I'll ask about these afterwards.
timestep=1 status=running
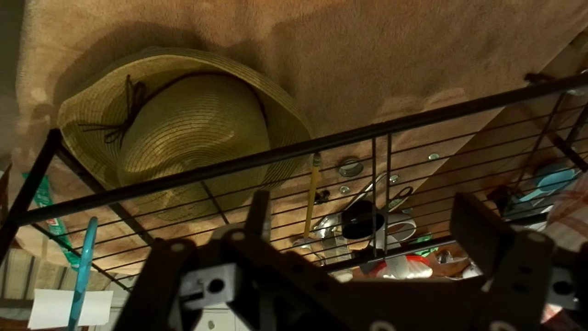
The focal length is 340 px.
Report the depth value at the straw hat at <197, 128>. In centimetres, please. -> 34.8 centimetres
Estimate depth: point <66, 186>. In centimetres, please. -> 51.4 centimetres
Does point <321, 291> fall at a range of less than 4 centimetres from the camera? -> No
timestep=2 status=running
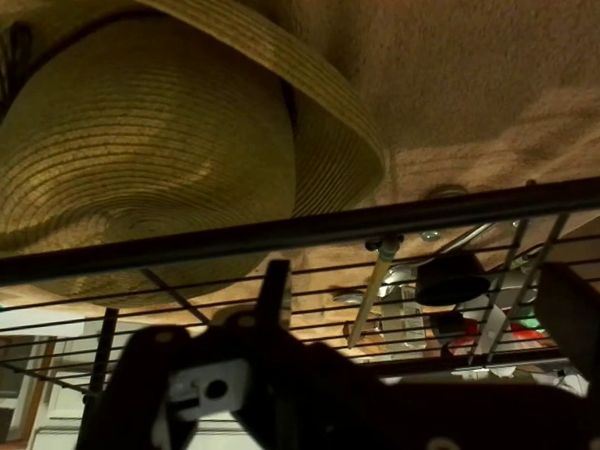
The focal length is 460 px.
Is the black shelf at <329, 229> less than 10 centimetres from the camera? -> No
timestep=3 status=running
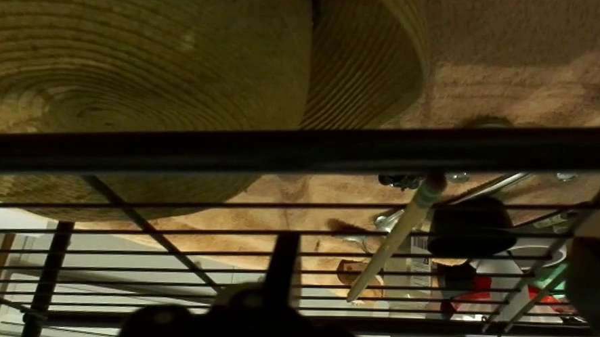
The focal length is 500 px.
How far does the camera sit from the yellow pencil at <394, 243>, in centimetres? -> 20.7 centimetres
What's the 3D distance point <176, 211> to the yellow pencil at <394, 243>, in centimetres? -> 9.5 centimetres
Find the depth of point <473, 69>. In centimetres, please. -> 31.5 centimetres
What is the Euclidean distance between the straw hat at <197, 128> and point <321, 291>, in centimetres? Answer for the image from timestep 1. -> 29.4 centimetres
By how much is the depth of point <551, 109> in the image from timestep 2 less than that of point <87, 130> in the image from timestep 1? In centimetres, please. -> 10.5 centimetres
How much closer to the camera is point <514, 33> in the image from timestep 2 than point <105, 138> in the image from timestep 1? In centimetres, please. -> 16.4 centimetres
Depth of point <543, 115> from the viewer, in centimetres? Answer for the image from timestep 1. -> 55.8 centimetres
